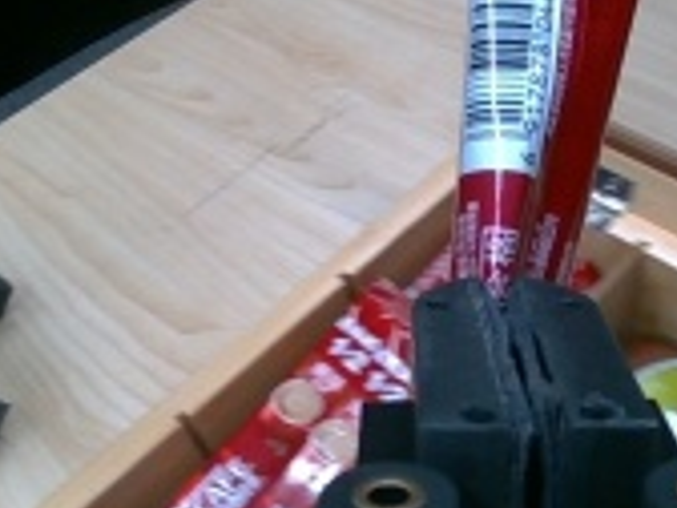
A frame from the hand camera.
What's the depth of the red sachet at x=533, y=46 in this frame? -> 10.5 centimeters.
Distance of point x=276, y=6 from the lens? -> 54.7 centimeters.
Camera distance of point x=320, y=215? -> 41.9 centimeters.
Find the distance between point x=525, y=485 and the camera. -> 7.6 centimeters.
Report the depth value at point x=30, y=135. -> 51.1 centimeters.
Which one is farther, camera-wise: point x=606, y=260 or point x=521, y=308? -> Point x=606, y=260.
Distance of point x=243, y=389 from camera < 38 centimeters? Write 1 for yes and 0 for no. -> 1
